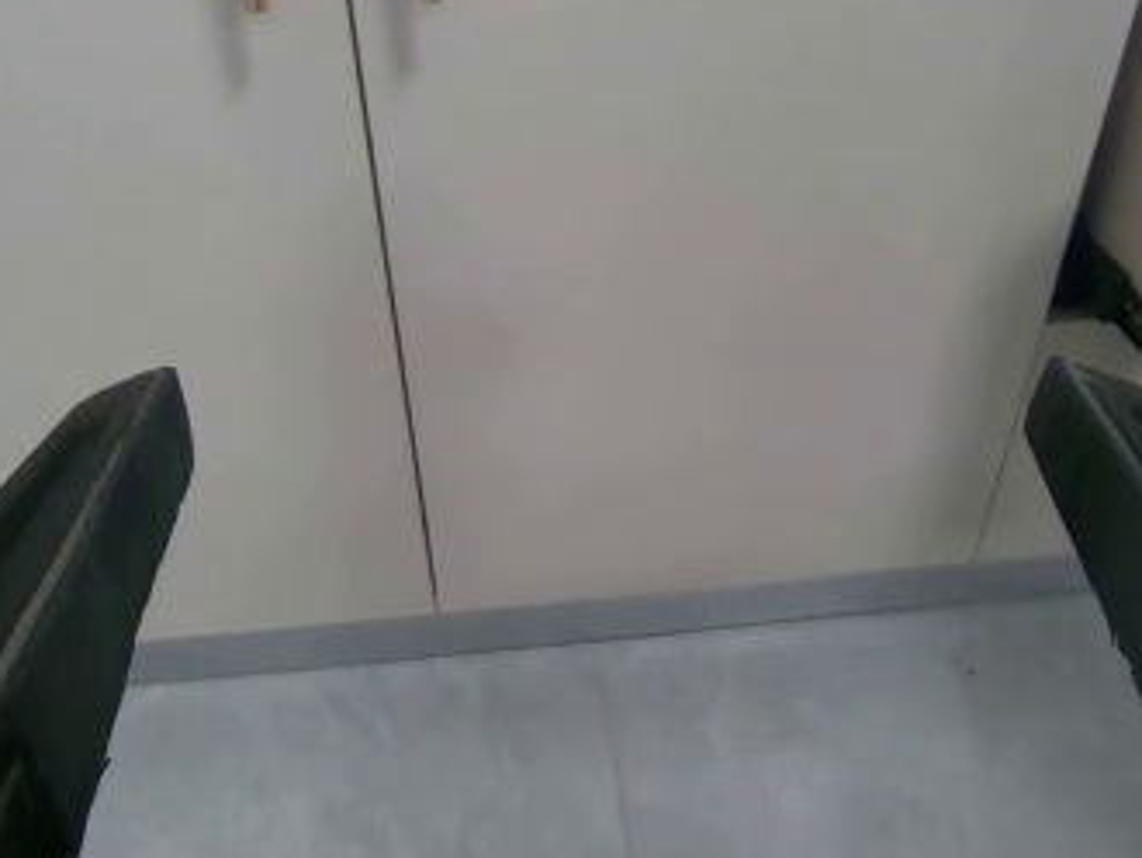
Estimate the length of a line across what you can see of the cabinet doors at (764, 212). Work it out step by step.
Physical size ~ 41.0 cm
Edges: (392, 212), (1071, 212)
Apparent size = 1071 - 392 = 679 px
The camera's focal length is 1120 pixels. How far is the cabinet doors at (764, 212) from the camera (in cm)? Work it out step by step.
Depth = focal length * physical size / apparent size = 1120 * 41.0 / 679 = 67.6 cm
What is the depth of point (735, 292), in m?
0.695
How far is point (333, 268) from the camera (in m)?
0.654
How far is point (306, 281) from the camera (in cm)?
65.9
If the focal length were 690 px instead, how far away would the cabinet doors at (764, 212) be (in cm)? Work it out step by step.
Depth = focal length * physical size / apparent size = 690 * 41.0 / 679 = 41.7 cm
